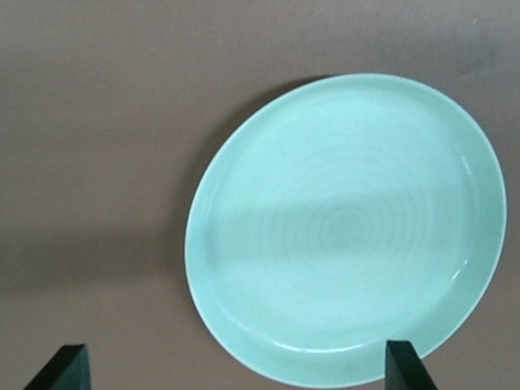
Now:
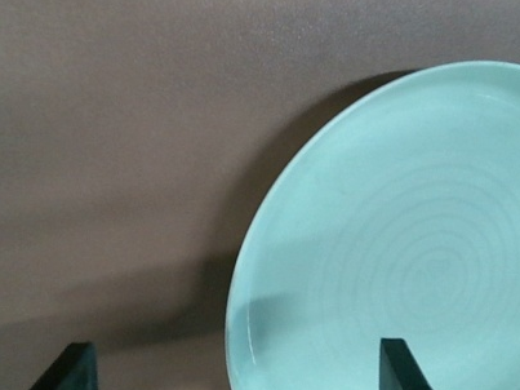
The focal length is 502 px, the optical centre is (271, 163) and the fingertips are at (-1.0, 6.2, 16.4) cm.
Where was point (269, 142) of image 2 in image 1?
[232, 112]
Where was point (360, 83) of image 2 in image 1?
[302, 79]
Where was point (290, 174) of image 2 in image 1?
[243, 136]
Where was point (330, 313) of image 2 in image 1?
[266, 242]
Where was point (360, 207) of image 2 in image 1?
[294, 167]
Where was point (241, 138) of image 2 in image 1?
[214, 106]
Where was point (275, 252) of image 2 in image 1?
[227, 190]
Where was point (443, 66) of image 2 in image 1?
[359, 74]
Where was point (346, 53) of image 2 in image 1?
[295, 57]
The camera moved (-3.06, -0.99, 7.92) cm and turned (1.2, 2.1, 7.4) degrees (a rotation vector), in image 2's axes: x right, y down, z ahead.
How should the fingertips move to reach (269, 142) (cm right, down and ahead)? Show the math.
Same point in image 1: (232, 112)
Lens distortion: small
With the camera's turn undone = (232, 112) rotated by (-1.2, -2.1, -7.4) degrees = (208, 129)
Shift in x = 208 - 269 = -61 px
Pixels from centre = 208 - 271 = -63 px
Depth = (focal length · move right - pixels from centre · move ahead) / shift = (502 · (-3.06) - (-63) · 7.92) / (-61) = (-1536.12 - (-498.96)) / (-61) = -1037.16 / (-61) = 17.0 cm
Right of the camera = (x - centre x) · depth / focal length = (269 - 271) · 17.0 / 502 = -0.1 cm
Down from the camera = (y - centre y) · depth / focal length = (142 - 163) · 17.0 / 502 = -0.7 cm
Offset = (right, down, depth) - fingertips = (-0.1, -0.7, 17.0) - (-1.0, 6.2, 16.4) = (0.9, -6.9, 0.6) cm
Between the fingers? no
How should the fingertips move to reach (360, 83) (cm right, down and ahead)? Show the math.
Same point in image 1: (302, 79)
Lens distortion: small
With the camera's turn undone = (302, 79) rotated by (-1.2, -2.1, -7.4) degrees = (273, 88)
Shift in x = 273 - 360 = -87 px
Pixels from centre = 273 - 271 = 2 px
Depth = (focal length · move right - pixels from centre · move ahead) / shift = (502 · (-3.06) - 2 · 7.92) / (-87) = (-1536.12 - 15.84) / (-87) = -1551.96 / (-87) = 17.8 cm
Right of the camera = (x - centre x) · depth / focal length = (360 - 271) · 17.8 / 502 = 3.2 cm
Down from the camera = (y - centre y) · depth / focal length = (83 - 163) · 17.8 / 502 = -2.8 cm
Offset = (right, down, depth) - fingertips = (3.2, -2.8, 17.8) - (-1.0, 6.2, 16.4) = (4.2, -9.0, 1.4) cm
Between the fingers? no
